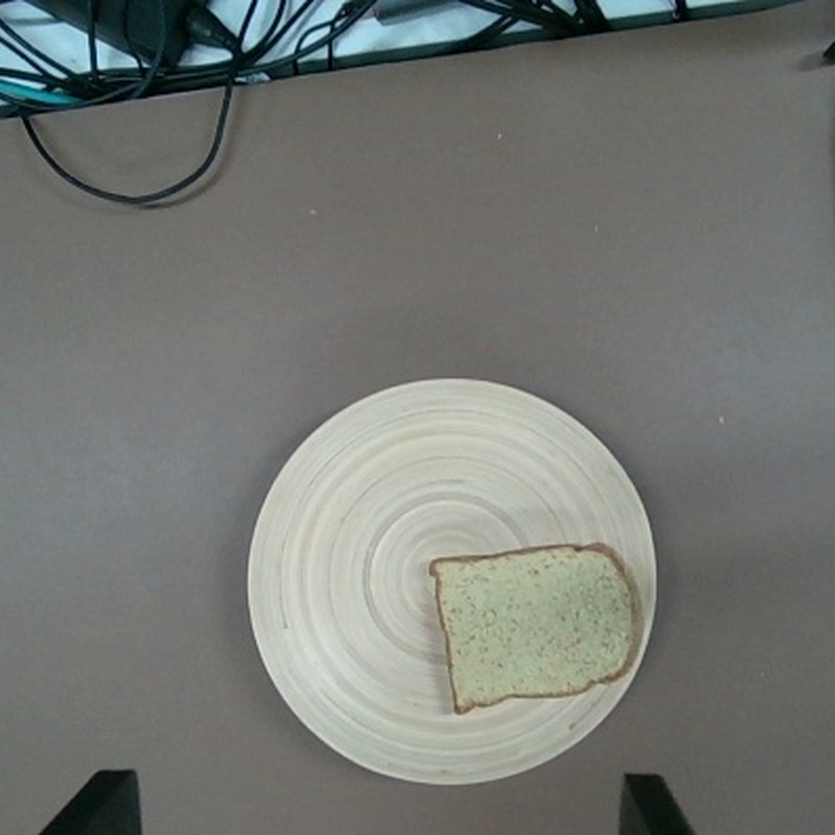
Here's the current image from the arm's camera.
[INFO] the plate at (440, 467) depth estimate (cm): 61.9
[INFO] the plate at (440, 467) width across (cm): 30.5
